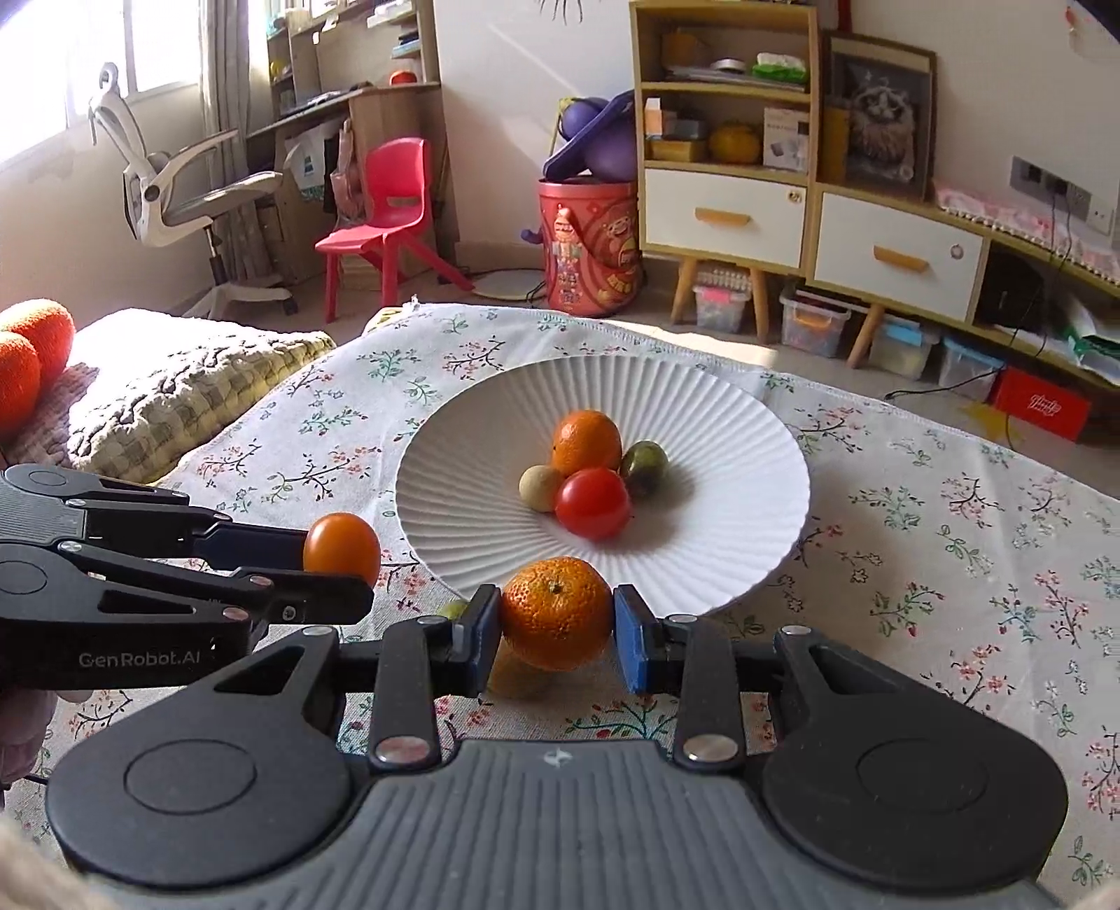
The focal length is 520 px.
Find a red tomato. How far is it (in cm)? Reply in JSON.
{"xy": [593, 503], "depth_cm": 24.7}
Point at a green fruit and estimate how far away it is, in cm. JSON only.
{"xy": [643, 469], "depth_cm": 27.0}
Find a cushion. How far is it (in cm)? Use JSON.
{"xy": [149, 386], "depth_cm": 35.2}
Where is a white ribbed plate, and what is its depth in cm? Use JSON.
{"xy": [729, 509], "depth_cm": 25.0}
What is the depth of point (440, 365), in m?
0.417
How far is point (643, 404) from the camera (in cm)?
31.8
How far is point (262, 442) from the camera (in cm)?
35.1
